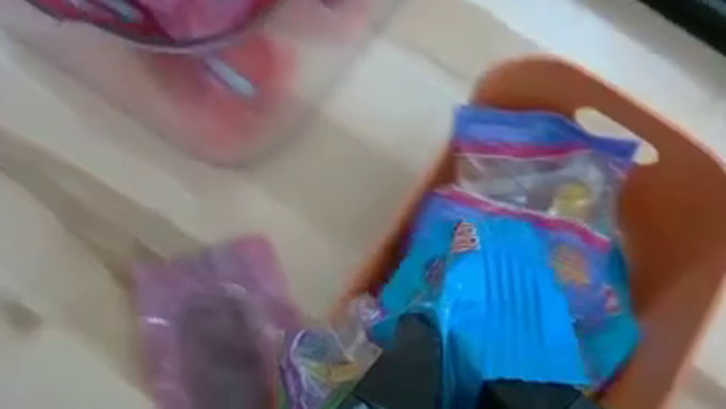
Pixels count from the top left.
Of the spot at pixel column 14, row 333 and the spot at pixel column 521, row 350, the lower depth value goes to the spot at pixel column 521, row 350.
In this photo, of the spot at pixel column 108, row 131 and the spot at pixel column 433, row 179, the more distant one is the spot at pixel column 108, row 131.
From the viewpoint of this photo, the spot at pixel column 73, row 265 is 9.6 inches away.
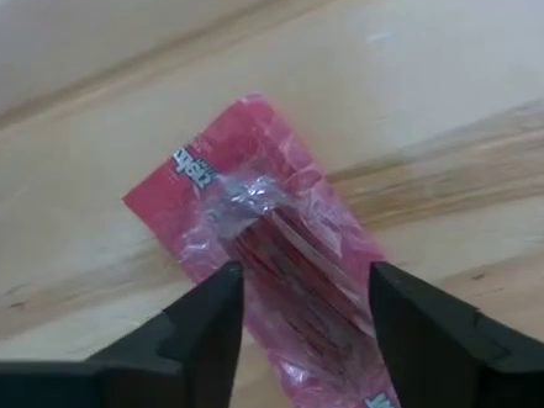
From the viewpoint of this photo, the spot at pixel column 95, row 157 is 5.2 inches away.
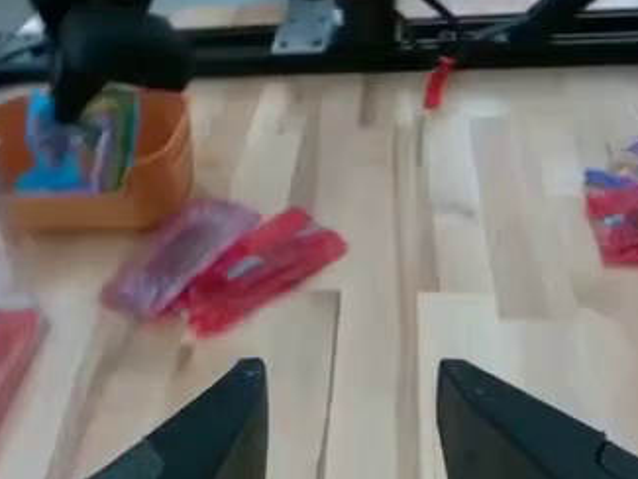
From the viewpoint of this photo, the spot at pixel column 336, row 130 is 20.2 inches away.
